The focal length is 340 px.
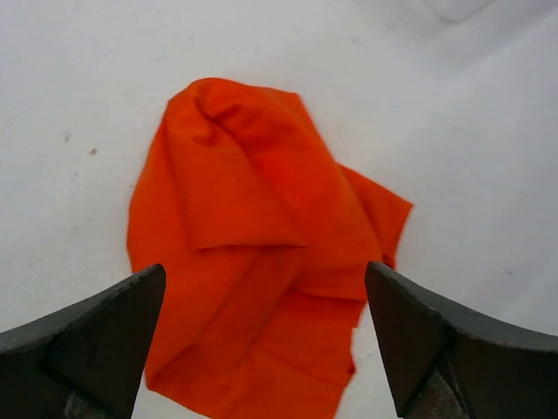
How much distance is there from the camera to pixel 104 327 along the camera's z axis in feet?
0.32

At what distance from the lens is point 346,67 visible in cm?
33.8

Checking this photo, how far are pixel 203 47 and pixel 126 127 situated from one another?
10.7 cm

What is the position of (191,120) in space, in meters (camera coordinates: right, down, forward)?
(-0.073, -0.072, 0.265)

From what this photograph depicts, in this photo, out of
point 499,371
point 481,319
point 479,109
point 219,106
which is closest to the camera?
point 499,371

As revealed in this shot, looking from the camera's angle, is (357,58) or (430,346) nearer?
(430,346)

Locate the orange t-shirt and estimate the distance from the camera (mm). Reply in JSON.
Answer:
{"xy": [253, 244], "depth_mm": 246}

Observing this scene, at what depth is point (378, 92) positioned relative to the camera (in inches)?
13.23

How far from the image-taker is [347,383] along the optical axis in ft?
0.90

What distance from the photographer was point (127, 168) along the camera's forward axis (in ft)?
0.98

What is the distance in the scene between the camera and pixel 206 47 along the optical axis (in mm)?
328

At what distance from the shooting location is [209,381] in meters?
0.26

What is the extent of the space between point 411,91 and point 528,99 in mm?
129

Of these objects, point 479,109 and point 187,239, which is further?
point 479,109

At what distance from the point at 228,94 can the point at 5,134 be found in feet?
0.66

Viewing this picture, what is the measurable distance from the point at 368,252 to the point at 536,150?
0.22 m

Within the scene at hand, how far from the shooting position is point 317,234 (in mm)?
265

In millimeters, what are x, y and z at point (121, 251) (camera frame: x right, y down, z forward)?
(-138, 33, 286)
